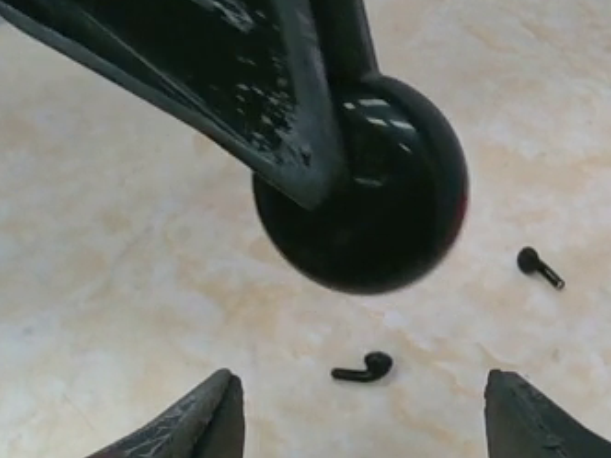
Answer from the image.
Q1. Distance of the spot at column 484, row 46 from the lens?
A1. 60.8 centimetres

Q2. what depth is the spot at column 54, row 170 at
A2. 49.1 centimetres

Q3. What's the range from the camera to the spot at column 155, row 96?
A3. 15.0 centimetres

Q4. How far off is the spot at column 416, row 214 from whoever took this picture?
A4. 14.6 centimetres

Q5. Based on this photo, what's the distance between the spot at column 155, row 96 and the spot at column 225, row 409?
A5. 6.4 centimetres

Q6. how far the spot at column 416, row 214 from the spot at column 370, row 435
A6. 22.9 centimetres

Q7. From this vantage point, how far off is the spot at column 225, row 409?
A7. 13.0 centimetres

